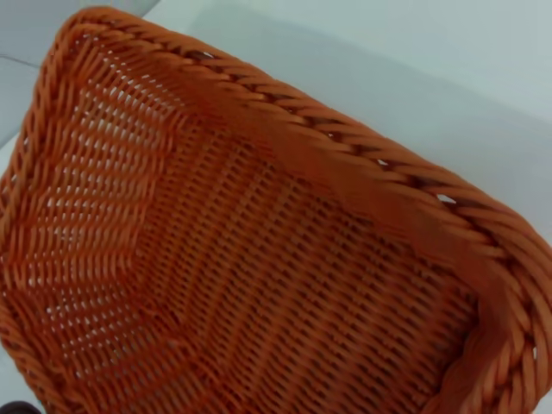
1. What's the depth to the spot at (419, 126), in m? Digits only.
0.257
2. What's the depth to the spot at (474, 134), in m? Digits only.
0.240
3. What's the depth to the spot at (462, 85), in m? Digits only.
0.246
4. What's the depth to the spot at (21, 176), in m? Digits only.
0.284
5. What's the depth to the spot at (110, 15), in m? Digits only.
0.261
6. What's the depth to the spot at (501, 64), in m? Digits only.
0.237
